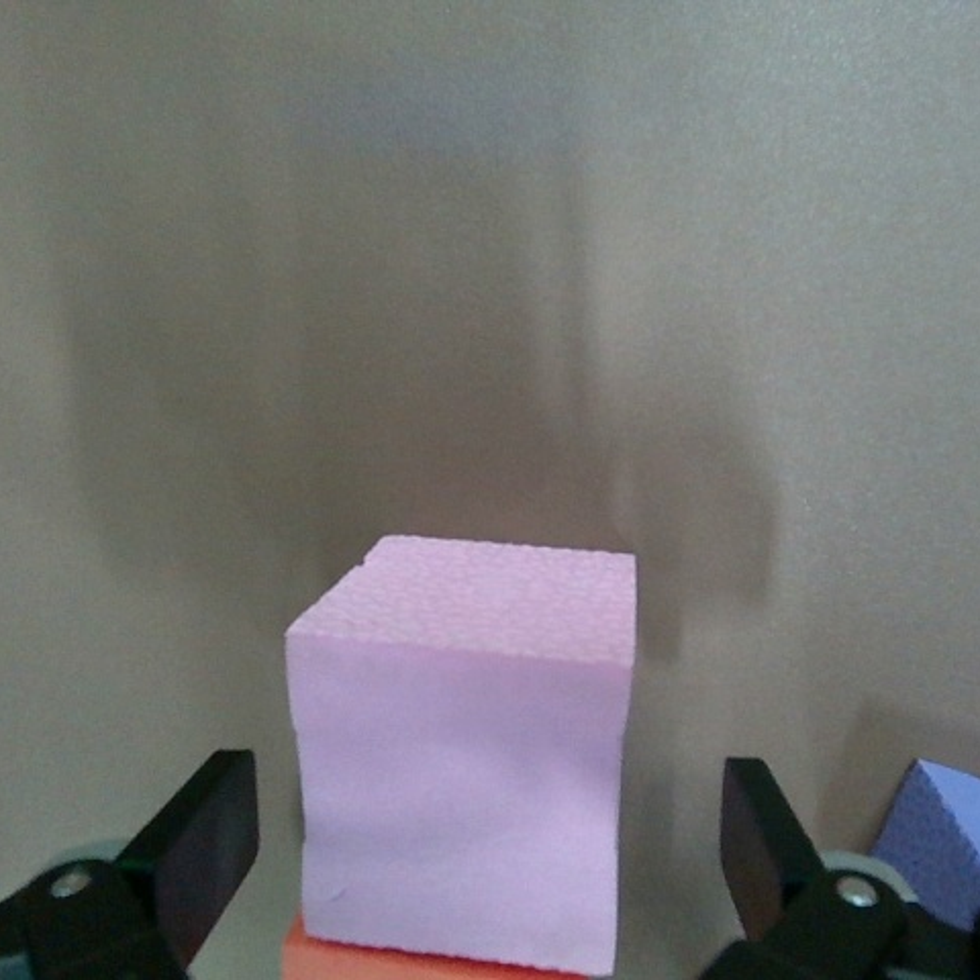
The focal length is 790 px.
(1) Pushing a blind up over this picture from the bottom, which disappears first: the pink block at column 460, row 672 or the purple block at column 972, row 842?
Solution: The purple block.
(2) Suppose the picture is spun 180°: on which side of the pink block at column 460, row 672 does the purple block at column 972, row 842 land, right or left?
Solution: Left.
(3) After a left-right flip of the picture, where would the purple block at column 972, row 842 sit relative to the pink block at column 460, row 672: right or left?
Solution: Left.
